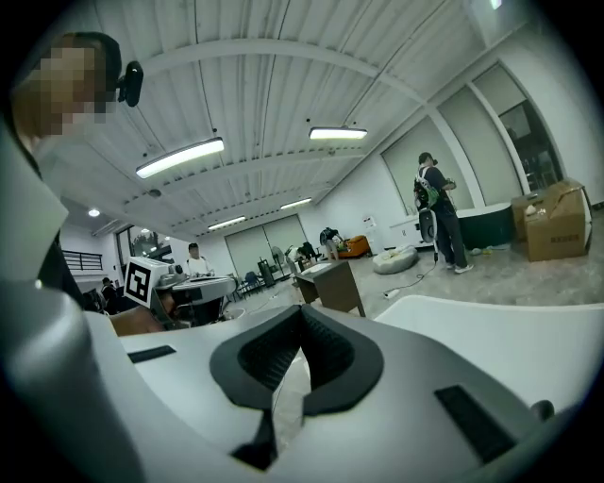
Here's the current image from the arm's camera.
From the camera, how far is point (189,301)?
approximately 0.178 meters
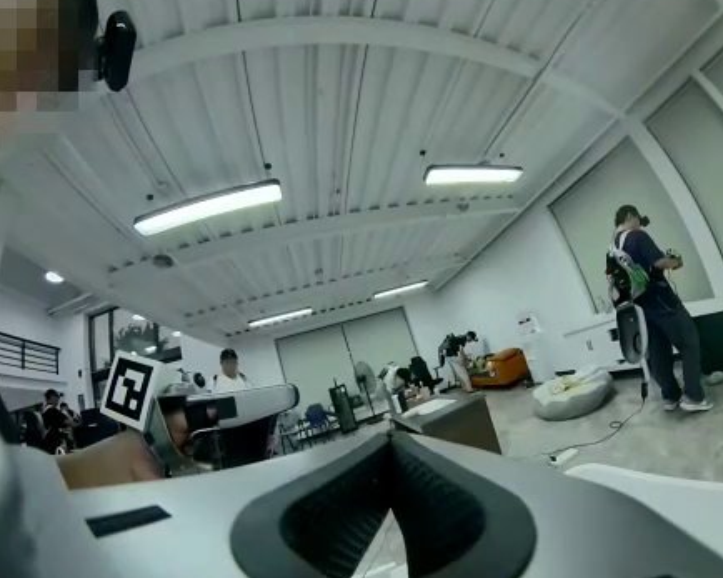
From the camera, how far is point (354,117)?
approximately 1.780 meters
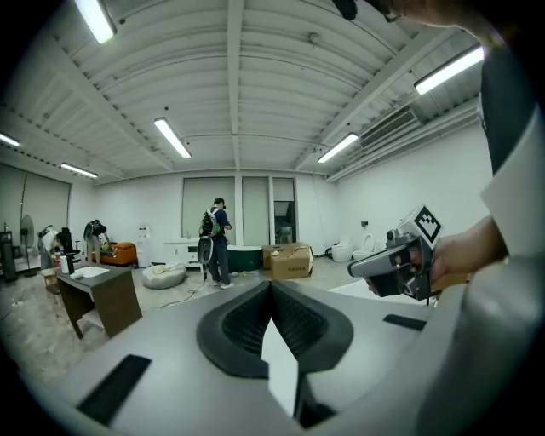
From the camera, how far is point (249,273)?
approximately 2.829 meters
